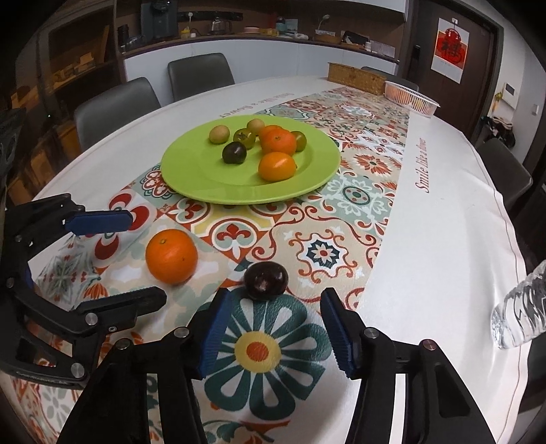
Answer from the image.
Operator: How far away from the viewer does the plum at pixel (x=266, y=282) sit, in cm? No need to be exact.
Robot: 13 cm
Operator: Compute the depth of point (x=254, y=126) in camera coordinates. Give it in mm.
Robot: 269 mm
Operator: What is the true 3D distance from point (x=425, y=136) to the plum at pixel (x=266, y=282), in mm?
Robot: 571 mm
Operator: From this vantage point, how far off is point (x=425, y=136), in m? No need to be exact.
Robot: 0.41 m
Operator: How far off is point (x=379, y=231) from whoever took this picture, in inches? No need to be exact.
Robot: 7 in
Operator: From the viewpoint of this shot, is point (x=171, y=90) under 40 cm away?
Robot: No
